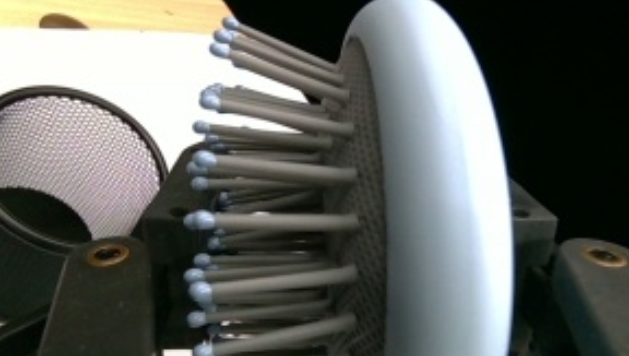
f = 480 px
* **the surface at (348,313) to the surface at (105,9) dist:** 18.7 inches
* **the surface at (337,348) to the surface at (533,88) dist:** 40.6 inches
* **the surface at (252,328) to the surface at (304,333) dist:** 0.4 inches
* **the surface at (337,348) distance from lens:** 3.1 inches
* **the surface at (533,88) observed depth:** 38.8 inches
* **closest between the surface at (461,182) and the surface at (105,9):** the surface at (461,182)
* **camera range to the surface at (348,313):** 3.0 inches
